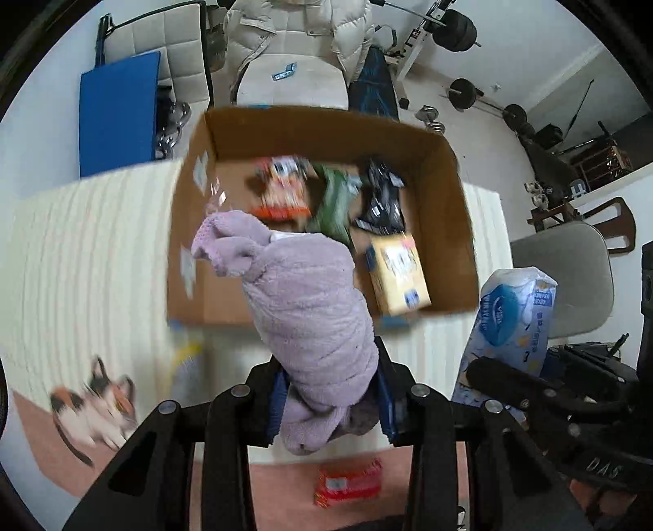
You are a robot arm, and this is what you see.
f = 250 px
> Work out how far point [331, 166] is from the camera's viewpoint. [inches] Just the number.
14.1
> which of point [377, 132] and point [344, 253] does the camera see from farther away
point [377, 132]
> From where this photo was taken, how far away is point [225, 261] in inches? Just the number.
3.1
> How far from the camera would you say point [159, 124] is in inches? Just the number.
23.0
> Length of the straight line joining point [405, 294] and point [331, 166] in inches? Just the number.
8.6
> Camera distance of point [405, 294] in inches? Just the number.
11.8
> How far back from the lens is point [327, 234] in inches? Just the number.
12.2
